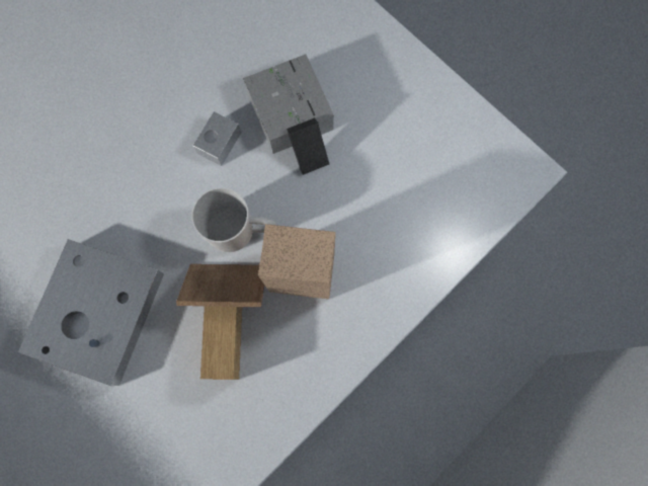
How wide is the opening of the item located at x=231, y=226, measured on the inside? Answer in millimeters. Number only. 71
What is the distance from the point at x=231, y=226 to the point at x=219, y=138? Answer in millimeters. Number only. 128
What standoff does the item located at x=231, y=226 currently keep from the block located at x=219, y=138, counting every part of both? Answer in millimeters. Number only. 63
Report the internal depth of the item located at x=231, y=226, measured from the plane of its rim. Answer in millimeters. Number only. 82
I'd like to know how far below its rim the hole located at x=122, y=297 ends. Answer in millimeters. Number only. 16
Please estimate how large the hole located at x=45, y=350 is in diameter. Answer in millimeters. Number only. 11
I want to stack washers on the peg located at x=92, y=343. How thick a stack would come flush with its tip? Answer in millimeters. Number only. 11
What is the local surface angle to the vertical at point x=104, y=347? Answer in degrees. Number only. 89
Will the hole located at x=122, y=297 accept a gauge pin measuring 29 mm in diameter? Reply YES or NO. NO
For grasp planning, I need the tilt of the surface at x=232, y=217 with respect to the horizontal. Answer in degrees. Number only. 0
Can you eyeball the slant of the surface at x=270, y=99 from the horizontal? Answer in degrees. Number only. 0
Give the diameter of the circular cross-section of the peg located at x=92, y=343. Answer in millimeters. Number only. 10
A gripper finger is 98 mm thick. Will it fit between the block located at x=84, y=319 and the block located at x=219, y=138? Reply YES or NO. YES
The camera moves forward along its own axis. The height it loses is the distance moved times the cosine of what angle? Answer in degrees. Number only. 12
